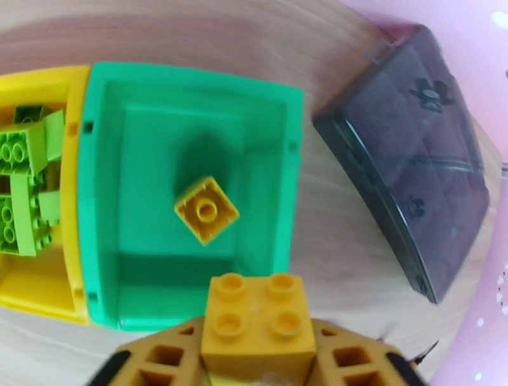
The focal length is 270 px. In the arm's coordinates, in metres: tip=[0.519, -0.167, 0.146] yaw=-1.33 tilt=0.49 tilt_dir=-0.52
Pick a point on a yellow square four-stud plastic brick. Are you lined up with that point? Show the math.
Yellow square four-stud plastic brick: pixel (258, 317)
Going straight down, the gripper lands at: (262, 329)
Gap right in the image ≈ -0.008 m
Gap up in the image ≈ 0.016 m
Image right, in the arm's axes = (cos(yaw), sin(yaw)) = (cos(-1.33), sin(-1.33)) = (0.238, -0.971)
Image up, in the arm's axes = (-sin(yaw), cos(yaw)) = (0.971, 0.238)
Move = gap right × image right + gap up × image up = -0.008 × (0.238, -0.971) + 0.016 × (0.971, 0.238) = (0.014, 0.012) m
Goal = tip + move = (0.519, -0.167) + (0.014, 0.012) = (0.533, -0.155) m
Distance to move = √(0.014² + 0.012²) = 0.018 m
Lined up (within 0.02 m)? 0.018 < 0.02, so yes
